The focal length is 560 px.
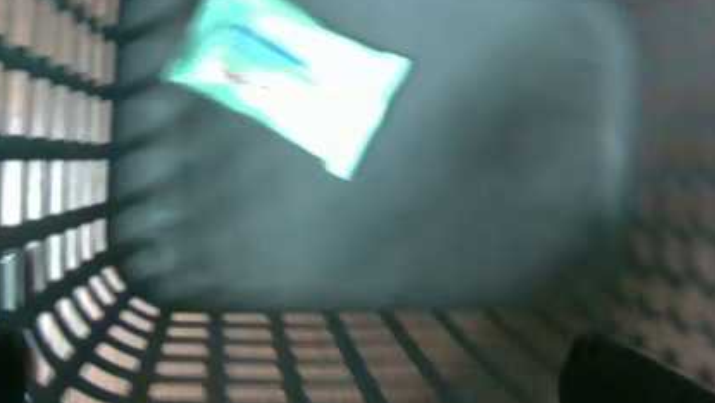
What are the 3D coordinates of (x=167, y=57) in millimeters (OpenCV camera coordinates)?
(-123, -93, 346)

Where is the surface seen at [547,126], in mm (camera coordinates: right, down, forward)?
(133, -54, 413)

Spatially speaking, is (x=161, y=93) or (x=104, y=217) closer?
(x=104, y=217)

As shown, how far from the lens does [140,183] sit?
1.139 feet

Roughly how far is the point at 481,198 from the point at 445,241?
0.130 feet

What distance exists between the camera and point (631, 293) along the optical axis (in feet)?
1.317

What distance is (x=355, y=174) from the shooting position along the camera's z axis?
382 mm

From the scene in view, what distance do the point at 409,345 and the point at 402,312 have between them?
44mm

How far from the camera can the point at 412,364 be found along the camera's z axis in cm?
31.0

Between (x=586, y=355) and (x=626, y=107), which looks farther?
(x=626, y=107)

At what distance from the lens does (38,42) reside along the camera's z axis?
8.51 inches

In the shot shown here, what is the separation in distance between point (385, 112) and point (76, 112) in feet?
0.656

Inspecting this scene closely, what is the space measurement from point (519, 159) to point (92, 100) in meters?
0.285

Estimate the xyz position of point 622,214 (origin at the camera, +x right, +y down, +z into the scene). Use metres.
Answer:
(0.185, 0.008, 0.419)

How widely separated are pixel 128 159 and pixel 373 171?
162mm

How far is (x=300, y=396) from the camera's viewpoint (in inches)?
10.49

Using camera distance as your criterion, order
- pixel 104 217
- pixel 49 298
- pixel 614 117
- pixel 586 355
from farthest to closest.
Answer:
pixel 614 117, pixel 104 217, pixel 49 298, pixel 586 355

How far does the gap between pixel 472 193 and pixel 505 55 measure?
10.0 cm

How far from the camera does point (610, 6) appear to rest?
414mm

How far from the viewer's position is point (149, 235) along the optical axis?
1.151 ft

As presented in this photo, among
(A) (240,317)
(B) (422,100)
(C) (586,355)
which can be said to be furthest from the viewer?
(B) (422,100)

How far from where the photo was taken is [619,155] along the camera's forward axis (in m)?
0.421
